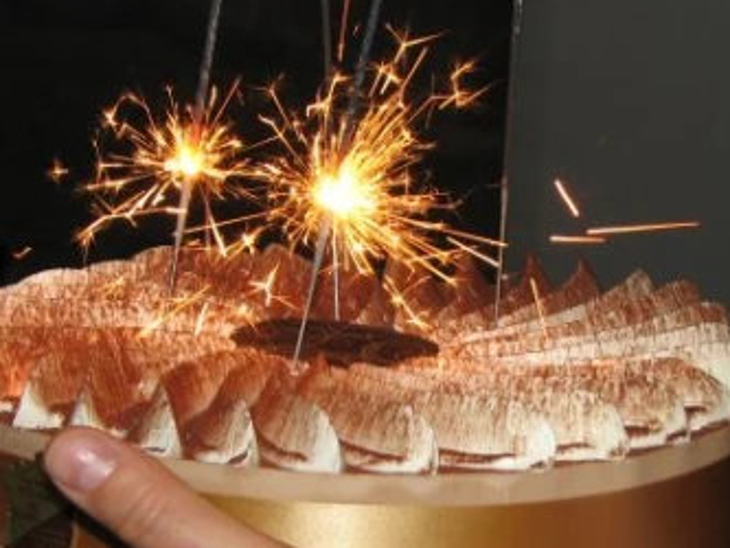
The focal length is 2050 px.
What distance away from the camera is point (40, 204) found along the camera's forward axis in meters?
3.52

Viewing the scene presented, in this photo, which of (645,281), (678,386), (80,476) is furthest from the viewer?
(645,281)

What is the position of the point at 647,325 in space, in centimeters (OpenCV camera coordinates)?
(14, 3, 104)

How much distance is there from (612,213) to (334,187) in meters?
2.65

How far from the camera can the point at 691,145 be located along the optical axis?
11.8 ft

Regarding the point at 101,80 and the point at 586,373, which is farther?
the point at 101,80

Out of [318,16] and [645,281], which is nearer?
[645,281]

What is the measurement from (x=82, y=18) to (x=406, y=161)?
23.4 inches

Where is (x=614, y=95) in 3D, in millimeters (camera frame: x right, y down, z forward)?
(437, -312, 3602)

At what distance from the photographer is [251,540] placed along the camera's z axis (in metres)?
0.75

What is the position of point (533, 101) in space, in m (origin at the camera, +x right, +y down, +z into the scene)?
(0.30, -0.30, 3.65)

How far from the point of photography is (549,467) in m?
0.83

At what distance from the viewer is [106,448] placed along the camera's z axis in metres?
0.76

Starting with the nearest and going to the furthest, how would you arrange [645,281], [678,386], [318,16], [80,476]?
1. [80,476]
2. [678,386]
3. [645,281]
4. [318,16]

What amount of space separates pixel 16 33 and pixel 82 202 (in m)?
0.30

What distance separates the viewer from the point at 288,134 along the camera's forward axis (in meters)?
3.42

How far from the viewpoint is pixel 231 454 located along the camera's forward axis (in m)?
0.80

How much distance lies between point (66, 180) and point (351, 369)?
8.81 ft

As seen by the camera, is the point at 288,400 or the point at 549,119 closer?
the point at 288,400

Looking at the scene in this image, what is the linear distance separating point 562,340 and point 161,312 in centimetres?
20

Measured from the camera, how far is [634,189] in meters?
3.60

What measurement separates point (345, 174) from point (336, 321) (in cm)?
7

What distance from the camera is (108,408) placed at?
0.83m
